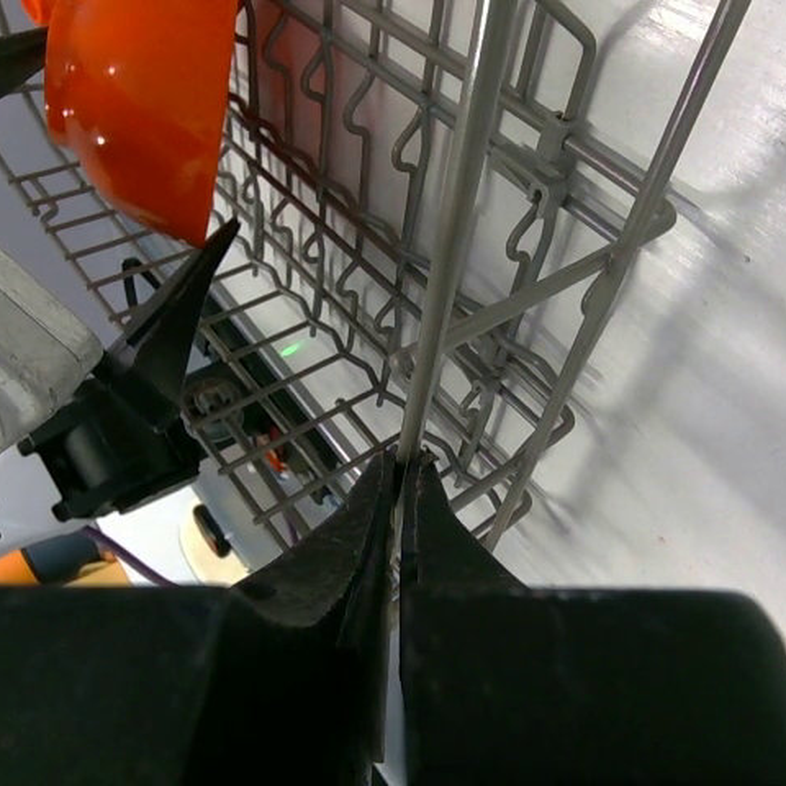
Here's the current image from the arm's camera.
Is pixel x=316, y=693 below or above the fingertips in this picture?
below
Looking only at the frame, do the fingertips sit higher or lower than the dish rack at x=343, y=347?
lower
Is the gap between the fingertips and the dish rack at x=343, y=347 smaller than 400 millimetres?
yes
